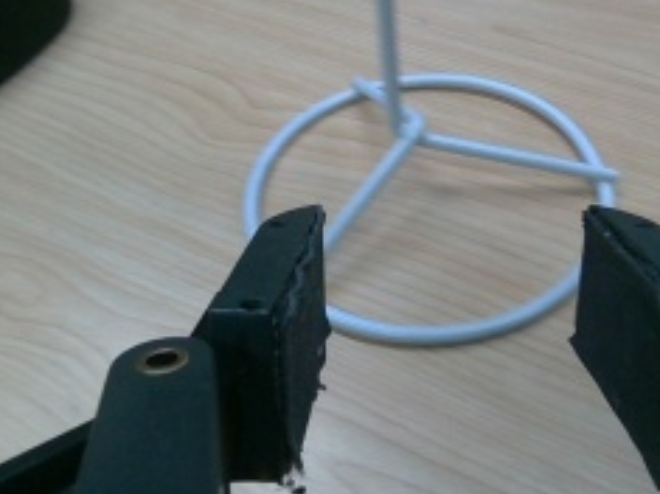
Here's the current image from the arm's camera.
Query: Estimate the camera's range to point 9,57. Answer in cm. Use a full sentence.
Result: The z-distance from the camera to point 9,57 is 31.6 cm.
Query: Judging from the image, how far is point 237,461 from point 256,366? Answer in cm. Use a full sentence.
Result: In the real scene, point 237,461 and point 256,366 are separated by 1.4 cm, point to point.
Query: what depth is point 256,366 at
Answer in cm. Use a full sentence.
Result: The distance between the lens and point 256,366 is 7.5 cm.
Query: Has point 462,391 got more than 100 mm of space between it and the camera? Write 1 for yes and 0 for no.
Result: 1
